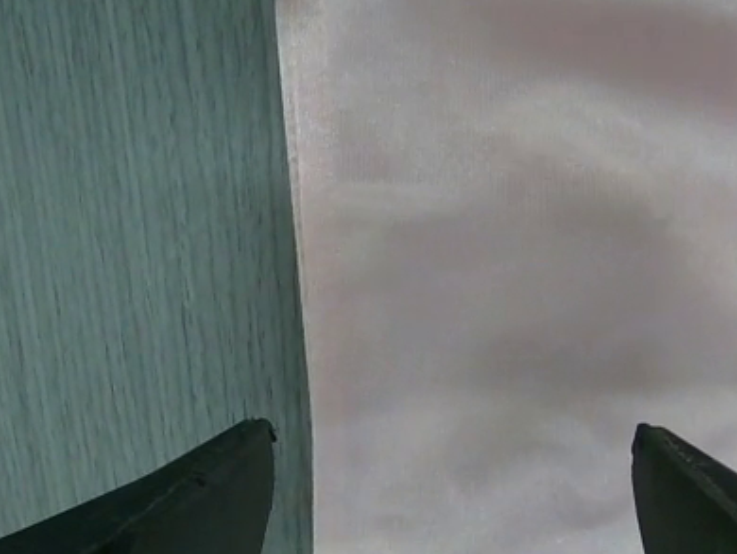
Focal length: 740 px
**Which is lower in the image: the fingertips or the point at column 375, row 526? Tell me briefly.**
The point at column 375, row 526 is lower in the image.

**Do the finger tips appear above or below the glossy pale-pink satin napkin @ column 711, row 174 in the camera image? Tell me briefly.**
In the camera image, the finger tips are below the glossy pale-pink satin napkin @ column 711, row 174.

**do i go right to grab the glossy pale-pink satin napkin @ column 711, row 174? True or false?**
true

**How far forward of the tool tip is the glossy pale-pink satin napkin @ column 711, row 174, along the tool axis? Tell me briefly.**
I'd say 2.9 in.

